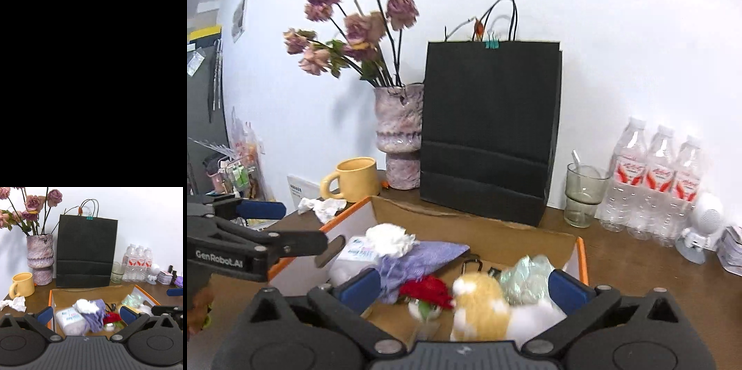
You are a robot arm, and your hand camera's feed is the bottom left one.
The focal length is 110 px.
How far is the yellow mug at (22, 285) from where the picture was taken? 35.2 cm
I'm wondering how far the black bag at (86, 251) is from pixel (44, 197). 29.0 cm
Pixel (55, 327): less than 20 cm from camera? Nope
Tell me the distance from the viewpoint to the black bag at (86, 251). 44.6 cm
closest to cam between pixel (44, 197) and pixel (112, 358)? Pixel (112, 358)
Is pixel (123, 272) farther from the camera than pixel (27, 301)? Yep
